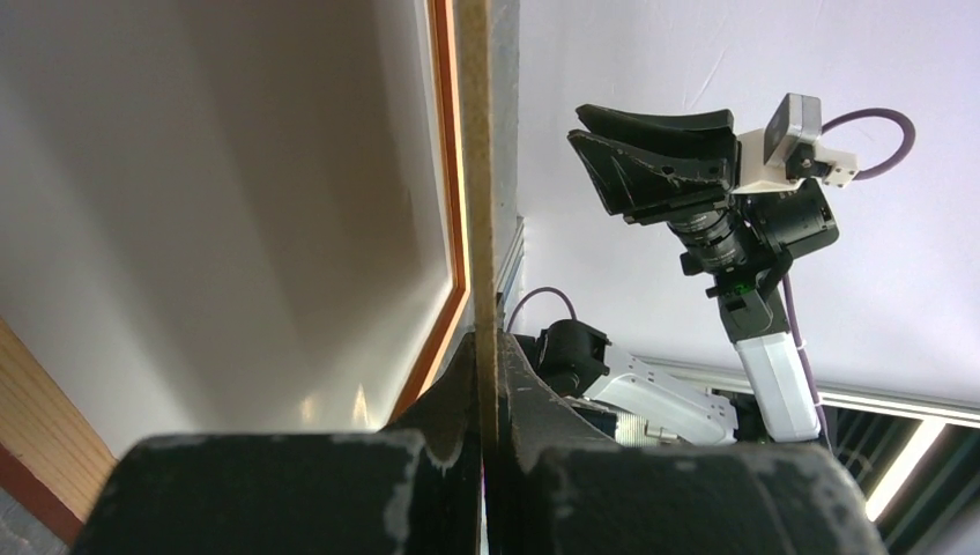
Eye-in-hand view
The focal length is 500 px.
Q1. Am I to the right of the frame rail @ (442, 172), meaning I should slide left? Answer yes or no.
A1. Yes.

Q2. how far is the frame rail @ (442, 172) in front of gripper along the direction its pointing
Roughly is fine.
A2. 26 centimeters.

